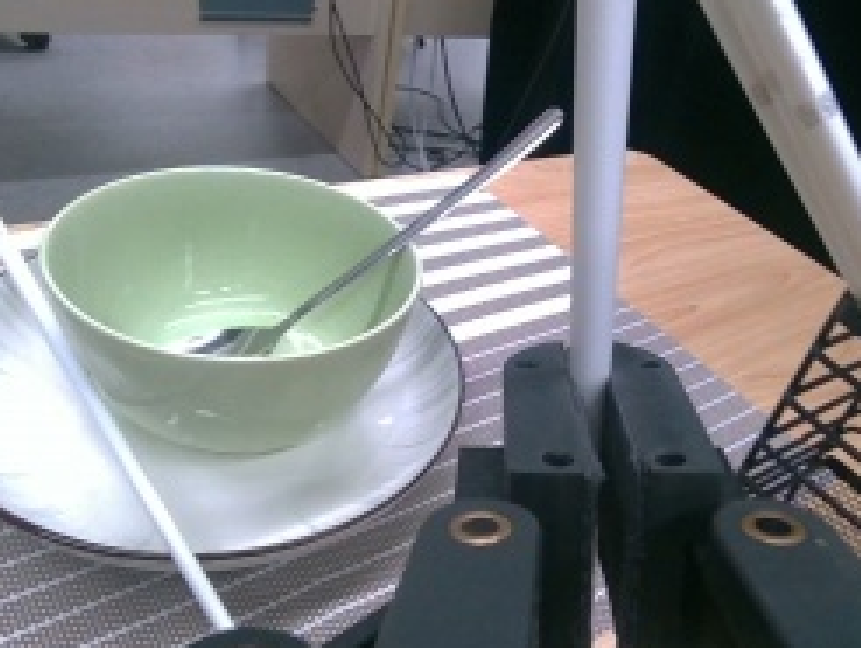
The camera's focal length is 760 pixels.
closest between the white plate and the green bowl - the white plate
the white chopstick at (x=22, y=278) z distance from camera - 27.0cm
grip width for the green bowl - 11.2cm
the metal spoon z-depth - 27.3cm
